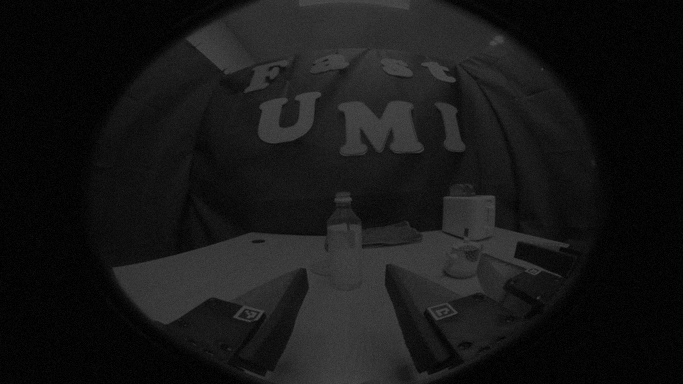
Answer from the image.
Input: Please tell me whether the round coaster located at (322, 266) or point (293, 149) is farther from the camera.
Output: point (293, 149)
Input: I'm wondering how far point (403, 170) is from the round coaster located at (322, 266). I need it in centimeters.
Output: 53.1
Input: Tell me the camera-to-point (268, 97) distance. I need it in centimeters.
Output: 76.7
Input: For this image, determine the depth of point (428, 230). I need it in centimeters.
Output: 68.5
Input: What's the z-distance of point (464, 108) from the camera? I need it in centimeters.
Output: 66.1
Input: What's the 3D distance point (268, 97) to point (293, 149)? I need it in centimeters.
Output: 44.8
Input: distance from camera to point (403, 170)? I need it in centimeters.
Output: 68.5
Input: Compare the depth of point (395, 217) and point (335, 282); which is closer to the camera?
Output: point (335, 282)
